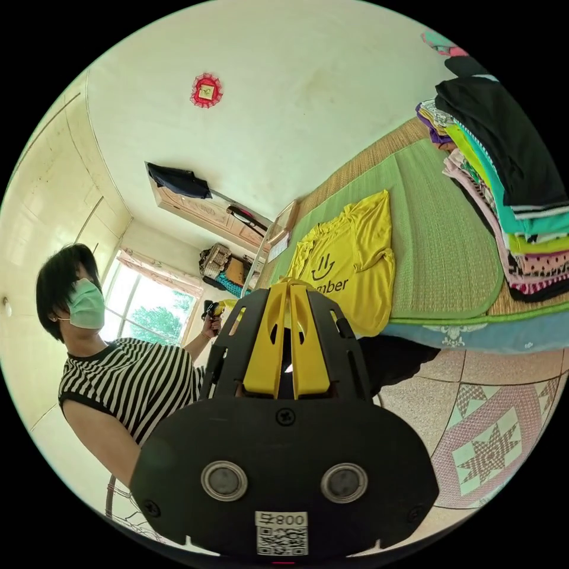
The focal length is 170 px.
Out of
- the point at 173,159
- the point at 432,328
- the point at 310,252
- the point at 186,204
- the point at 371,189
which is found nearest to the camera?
the point at 432,328

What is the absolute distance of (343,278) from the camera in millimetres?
543

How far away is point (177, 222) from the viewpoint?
227.1cm

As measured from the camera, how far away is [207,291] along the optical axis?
3.03 metres

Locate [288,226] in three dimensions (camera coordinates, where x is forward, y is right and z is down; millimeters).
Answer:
(1208, 6, -478)

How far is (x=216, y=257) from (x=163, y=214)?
1181mm

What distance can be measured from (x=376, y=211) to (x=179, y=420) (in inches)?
26.38

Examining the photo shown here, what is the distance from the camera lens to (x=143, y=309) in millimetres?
2634

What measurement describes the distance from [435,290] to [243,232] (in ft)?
7.50

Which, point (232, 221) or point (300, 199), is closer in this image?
point (300, 199)

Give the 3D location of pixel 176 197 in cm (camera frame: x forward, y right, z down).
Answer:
(174.6, -149.8, -124.0)

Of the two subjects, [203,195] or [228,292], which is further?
[228,292]

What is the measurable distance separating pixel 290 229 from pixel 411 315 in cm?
107.7

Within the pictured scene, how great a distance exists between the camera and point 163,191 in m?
1.66

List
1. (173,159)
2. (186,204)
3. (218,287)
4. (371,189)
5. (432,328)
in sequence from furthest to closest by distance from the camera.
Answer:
1. (218,287)
2. (186,204)
3. (173,159)
4. (371,189)
5. (432,328)

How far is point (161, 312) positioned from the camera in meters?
2.79

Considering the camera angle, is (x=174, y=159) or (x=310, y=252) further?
(x=174, y=159)

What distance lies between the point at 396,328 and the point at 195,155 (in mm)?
1749

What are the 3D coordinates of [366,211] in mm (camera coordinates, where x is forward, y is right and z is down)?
(548, 300, -295)

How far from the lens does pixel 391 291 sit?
36.6 cm

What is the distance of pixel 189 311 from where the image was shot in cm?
297.8

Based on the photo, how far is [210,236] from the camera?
2442 mm

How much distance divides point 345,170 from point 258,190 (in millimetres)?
795
